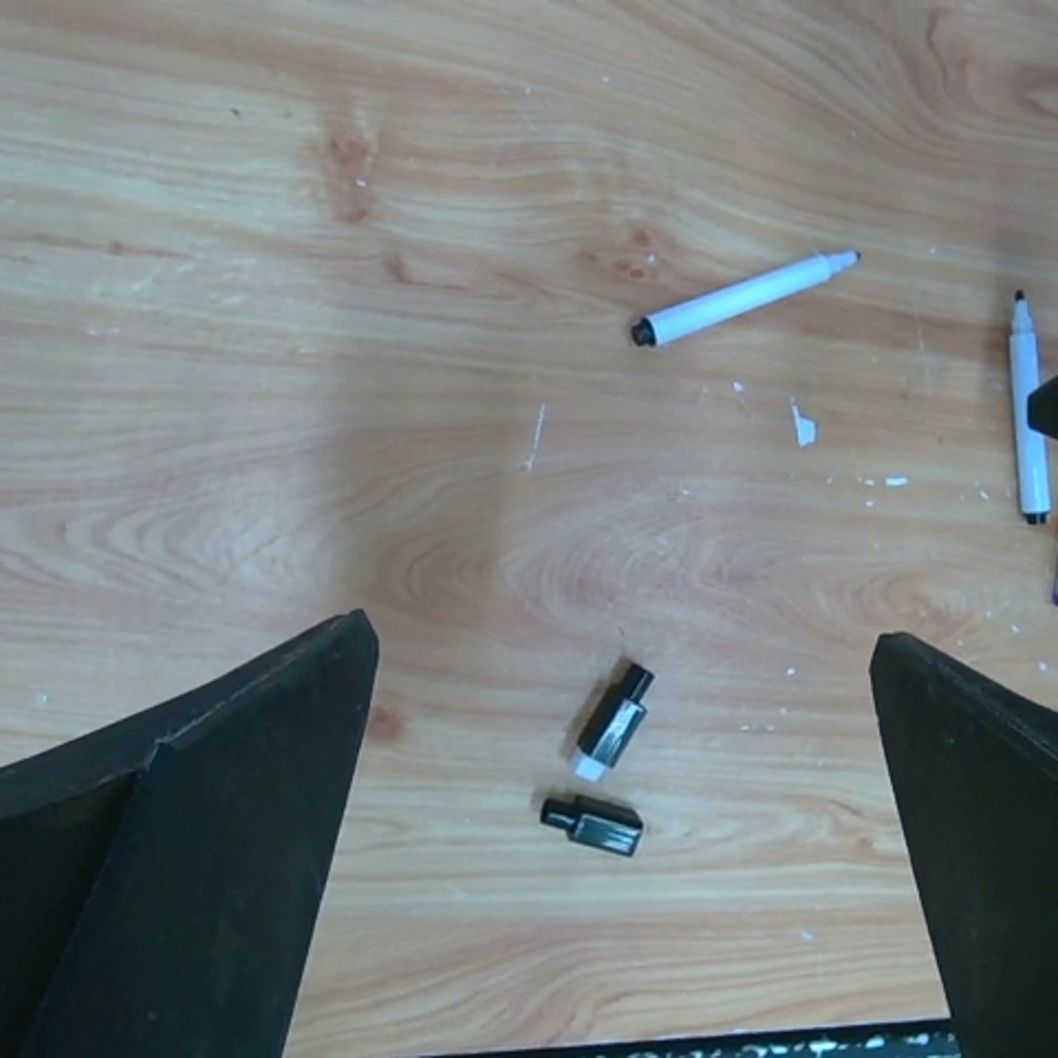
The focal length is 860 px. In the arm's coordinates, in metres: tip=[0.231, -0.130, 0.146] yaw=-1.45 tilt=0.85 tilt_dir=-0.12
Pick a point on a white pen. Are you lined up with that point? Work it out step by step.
White pen: pixel (666, 325)
Spot straight below the gripper: (513, 571)
Offset right in the picture ≈ 0.045 m
Offset up in the picture ≈ 0.079 m
Picture right, in the arm's axes = (cos(yaw), sin(yaw)) = (cos(-1.45), sin(-1.45)) = (0.121, -0.993)
Picture up, in the arm's axes = (-sin(yaw), cos(yaw)) = (0.993, 0.121)
Move = offset right * picture right + offset up * picture up = 0.045 * (0.121, -0.993) + 0.079 * (0.993, 0.121) = (0.084, -0.035) m
Target = tip + move = (0.231, -0.130) + (0.084, -0.035) = (0.315, -0.165) m
Length of the move = sqrt(0.084^2 + (-0.035)^2) = 0.091 m
Lined up (within 0.02 m)? 0.091 >= 0.02, so no
